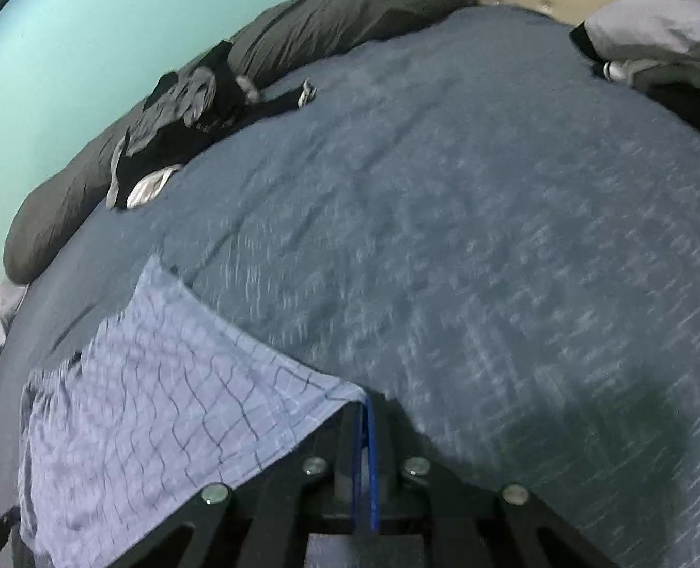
Input: I need to know if pixel column 207, row 416 is closer than 8 centimetres to the camera. (yes/no)
Output: no
Input: Distance of the shorts @ column 157, row 407 relative to pixel column 249, row 168? Tell me briefly.
Output: Close to 27.3 centimetres.
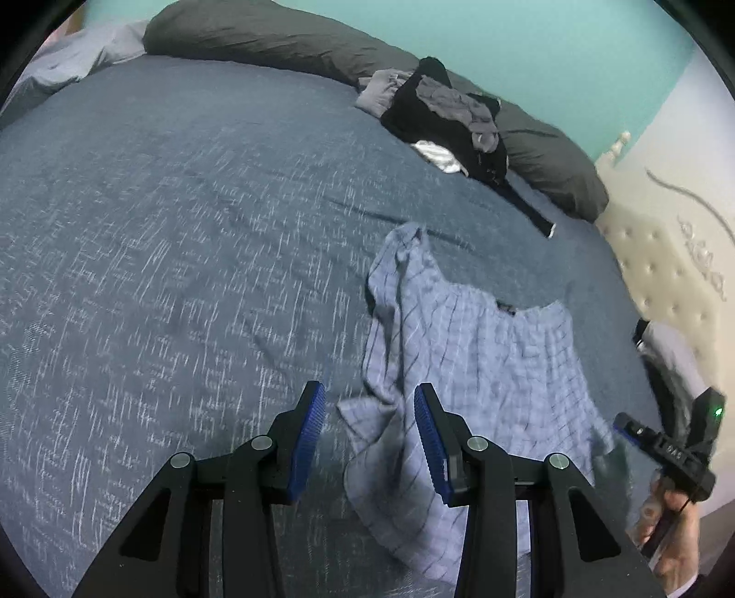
Input: I need to know if pixel column 482, row 386 is closer than 40 centimetres to the camera. (yes/no)
Output: yes
Input: Distance of the shorts @ column 483, row 359 relative to the bed @ column 161, row 230? Tell me briefly.
Output: Close to 28.1 centimetres.
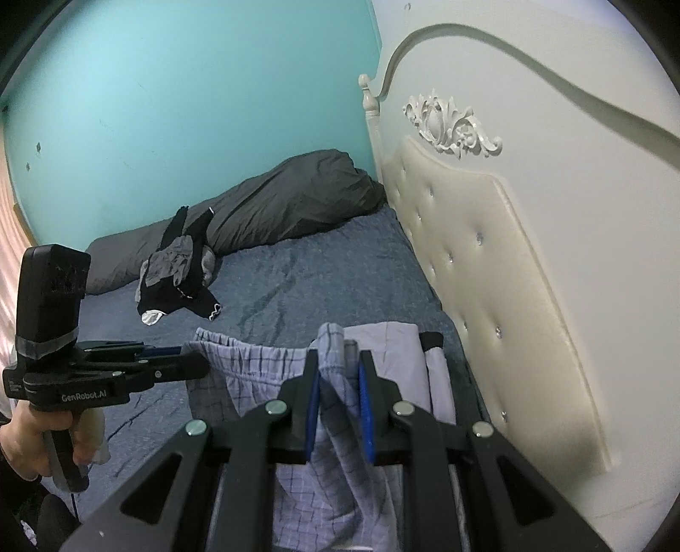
Input: I need to know if pixel column 196, row 388 is closer than 12 centimetres to the camera. (yes/no)
Output: no
Input: Distance of the dark duvet @ column 289, row 204 relative to the shorts @ column 255, row 374? Tell me briefly.
Output: Close to 86.0 centimetres.
